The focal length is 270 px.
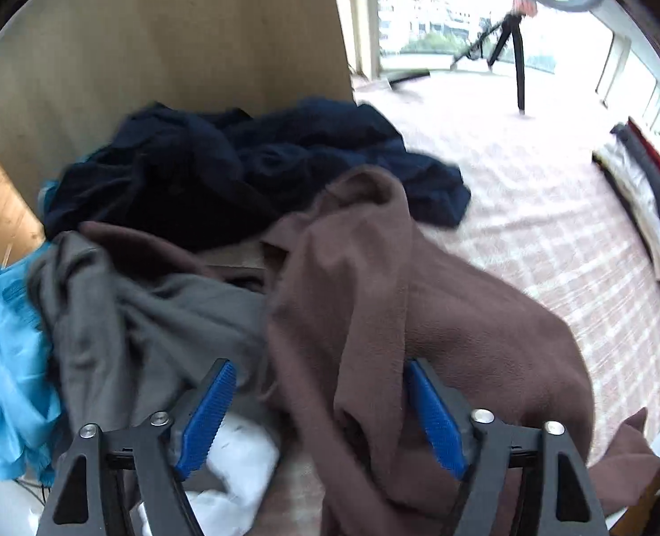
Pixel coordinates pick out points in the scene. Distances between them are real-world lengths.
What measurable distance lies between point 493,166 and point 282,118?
0.254 metres

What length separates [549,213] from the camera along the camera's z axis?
0.821 ft

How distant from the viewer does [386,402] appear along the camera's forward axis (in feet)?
0.299

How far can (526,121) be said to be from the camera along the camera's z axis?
34.6 centimetres

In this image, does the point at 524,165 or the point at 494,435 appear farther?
the point at 524,165

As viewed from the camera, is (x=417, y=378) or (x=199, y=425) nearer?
(x=199, y=425)

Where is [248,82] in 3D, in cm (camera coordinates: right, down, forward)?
(-9.3, -22.0, 25.8)

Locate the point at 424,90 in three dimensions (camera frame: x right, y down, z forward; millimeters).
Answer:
(158, -297, 369)

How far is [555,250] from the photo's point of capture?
0.227 meters

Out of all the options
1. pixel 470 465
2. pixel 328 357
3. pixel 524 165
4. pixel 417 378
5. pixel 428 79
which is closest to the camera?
pixel 470 465

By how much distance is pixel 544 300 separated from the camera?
0.203 meters

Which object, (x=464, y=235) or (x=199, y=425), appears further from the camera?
(x=464, y=235)

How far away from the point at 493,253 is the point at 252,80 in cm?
32.0

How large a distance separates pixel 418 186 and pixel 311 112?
11.5 centimetres

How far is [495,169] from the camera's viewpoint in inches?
11.05

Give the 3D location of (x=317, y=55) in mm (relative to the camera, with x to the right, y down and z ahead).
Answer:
(-12, -251, 252)

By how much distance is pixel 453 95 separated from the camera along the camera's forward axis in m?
0.367

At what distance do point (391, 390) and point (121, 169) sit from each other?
0.733 feet

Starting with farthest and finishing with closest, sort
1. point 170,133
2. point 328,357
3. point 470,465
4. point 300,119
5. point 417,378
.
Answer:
point 300,119 > point 170,133 > point 328,357 > point 417,378 > point 470,465

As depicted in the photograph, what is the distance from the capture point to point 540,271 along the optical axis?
8.54 inches

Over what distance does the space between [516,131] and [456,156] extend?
0.569 ft

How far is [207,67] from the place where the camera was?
0.746ft

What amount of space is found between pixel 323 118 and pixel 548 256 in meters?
0.264
